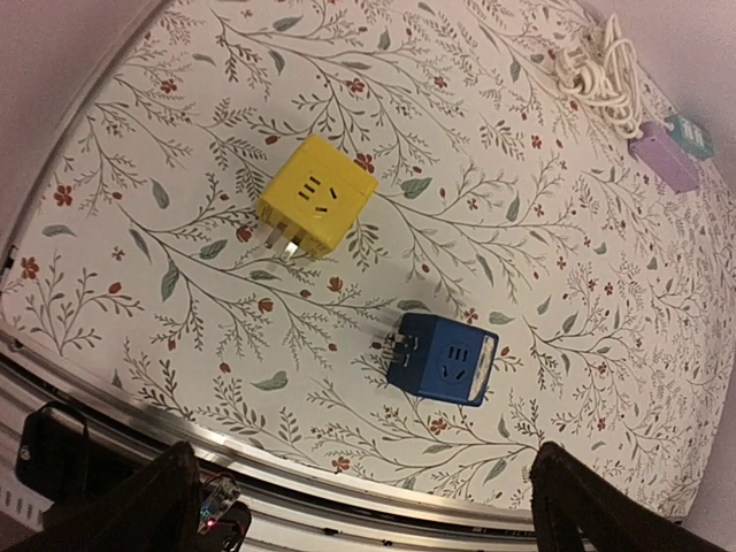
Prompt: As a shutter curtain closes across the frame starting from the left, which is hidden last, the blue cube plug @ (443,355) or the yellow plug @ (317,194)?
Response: the blue cube plug

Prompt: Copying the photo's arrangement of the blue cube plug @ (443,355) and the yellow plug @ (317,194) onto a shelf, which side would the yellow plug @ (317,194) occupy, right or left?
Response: left

